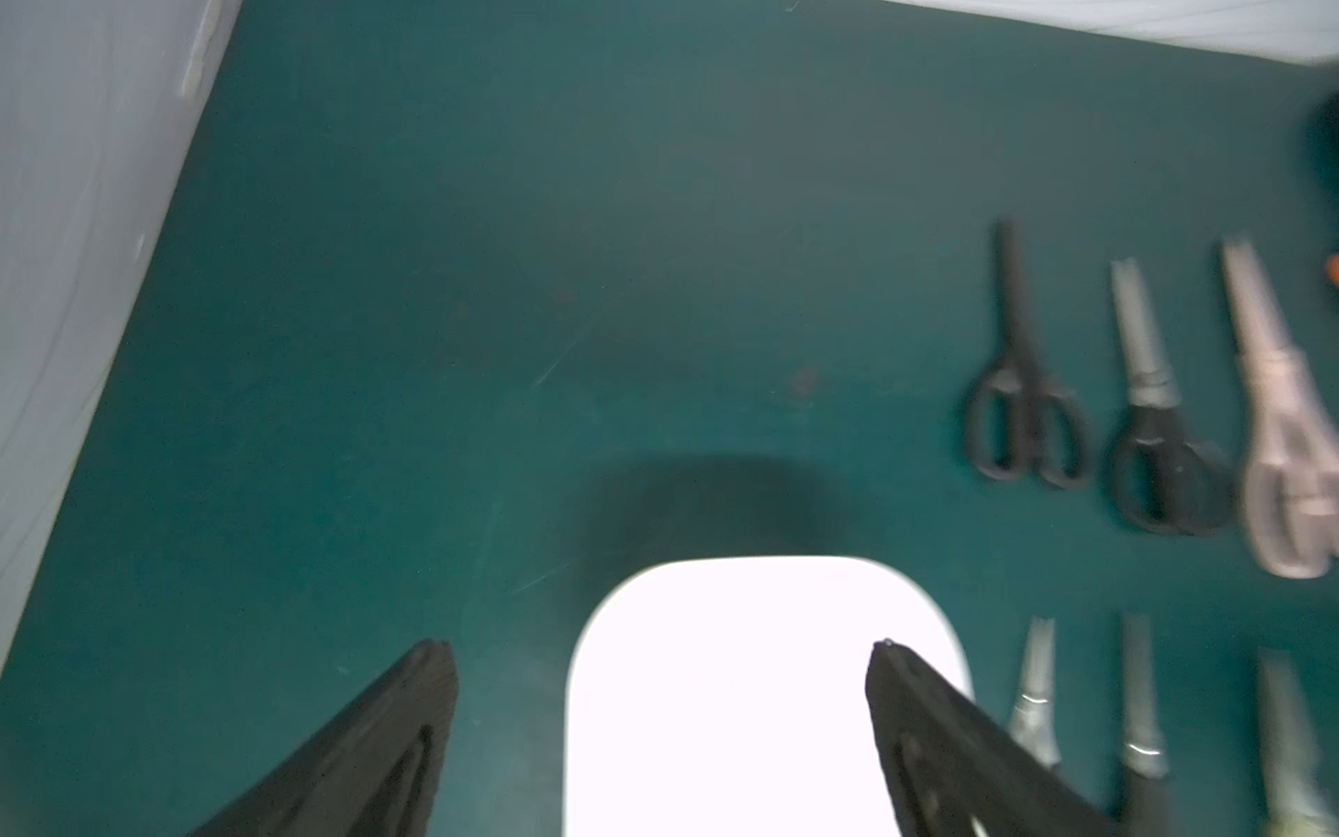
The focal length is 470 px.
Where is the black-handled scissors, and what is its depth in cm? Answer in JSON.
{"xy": [1015, 381], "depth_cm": 28.7}
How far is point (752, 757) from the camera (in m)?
0.23
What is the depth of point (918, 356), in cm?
29.8
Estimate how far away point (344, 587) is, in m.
0.25
